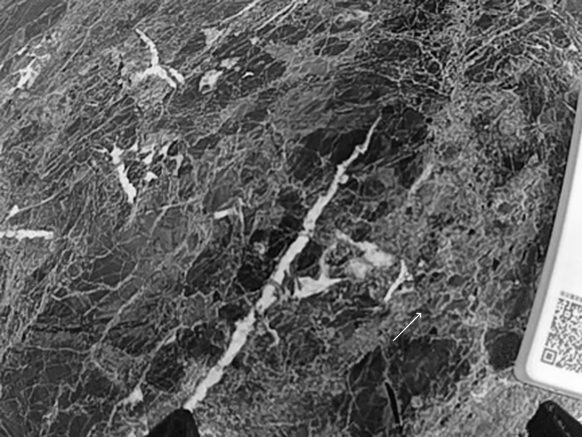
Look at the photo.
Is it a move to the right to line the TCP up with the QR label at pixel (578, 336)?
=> yes
